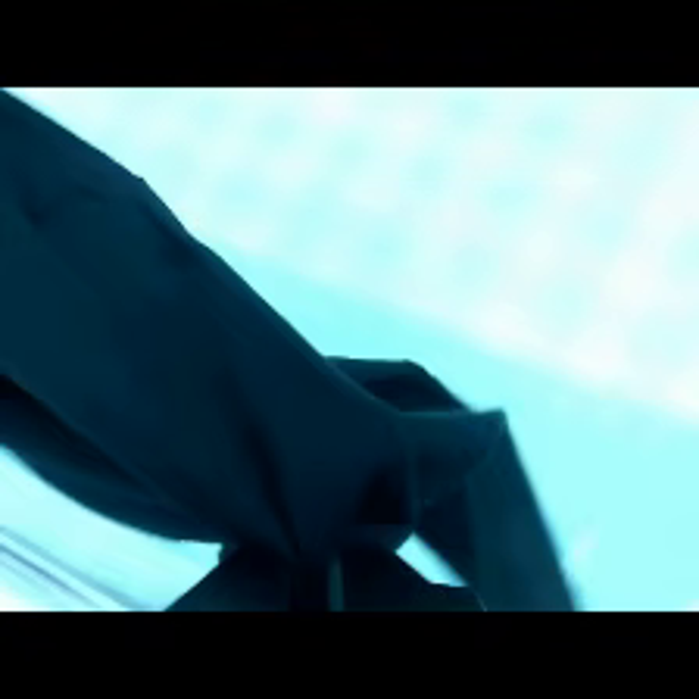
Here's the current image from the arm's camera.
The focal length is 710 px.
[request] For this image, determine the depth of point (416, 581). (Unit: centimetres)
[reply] 14.4 centimetres.
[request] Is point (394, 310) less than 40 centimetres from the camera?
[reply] No.
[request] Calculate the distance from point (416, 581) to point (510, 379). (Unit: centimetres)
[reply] 45.2 centimetres.
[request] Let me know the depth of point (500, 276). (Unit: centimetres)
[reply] 59.3 centimetres.
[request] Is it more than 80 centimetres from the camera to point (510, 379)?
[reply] No.
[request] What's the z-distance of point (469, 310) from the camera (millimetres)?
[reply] 592 millimetres.
